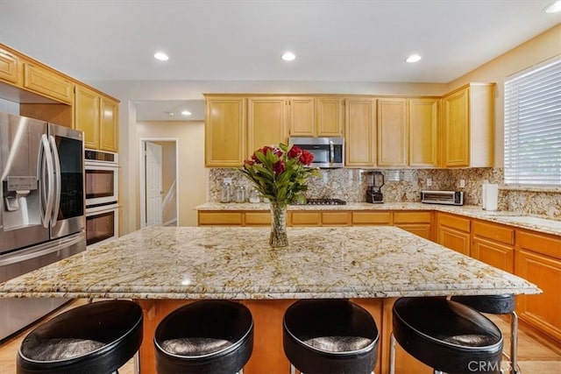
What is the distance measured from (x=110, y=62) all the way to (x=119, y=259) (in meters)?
2.96

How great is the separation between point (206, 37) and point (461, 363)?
9.91 feet

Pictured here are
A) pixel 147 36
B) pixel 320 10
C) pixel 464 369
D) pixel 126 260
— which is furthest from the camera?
pixel 147 36

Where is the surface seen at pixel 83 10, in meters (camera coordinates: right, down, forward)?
(-1.62, -1.46, 2.18)

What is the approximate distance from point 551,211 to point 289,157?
9.24 feet

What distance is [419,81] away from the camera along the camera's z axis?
389cm

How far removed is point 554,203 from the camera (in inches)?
98.1

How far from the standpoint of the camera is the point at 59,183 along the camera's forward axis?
2410mm

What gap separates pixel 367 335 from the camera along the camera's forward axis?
1.00 m

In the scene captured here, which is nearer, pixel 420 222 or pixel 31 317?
pixel 31 317

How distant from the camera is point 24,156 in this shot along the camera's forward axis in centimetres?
213

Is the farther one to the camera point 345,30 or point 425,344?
point 345,30

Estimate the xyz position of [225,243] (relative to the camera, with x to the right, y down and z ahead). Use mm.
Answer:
(-332, 345, 1603)

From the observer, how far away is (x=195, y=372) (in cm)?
89

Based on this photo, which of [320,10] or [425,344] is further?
[320,10]

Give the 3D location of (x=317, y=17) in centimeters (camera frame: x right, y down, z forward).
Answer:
(32, -146, 229)

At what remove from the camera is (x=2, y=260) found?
2.00 metres

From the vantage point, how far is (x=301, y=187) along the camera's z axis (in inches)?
54.7

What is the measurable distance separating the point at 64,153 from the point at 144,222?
11.4 ft

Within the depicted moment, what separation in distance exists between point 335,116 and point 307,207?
4.40 ft

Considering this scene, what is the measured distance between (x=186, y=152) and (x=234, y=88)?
102 inches

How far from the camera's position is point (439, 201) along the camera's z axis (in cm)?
363

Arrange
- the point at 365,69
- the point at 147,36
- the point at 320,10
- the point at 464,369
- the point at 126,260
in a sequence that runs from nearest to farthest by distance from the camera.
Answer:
the point at 464,369, the point at 126,260, the point at 320,10, the point at 147,36, the point at 365,69
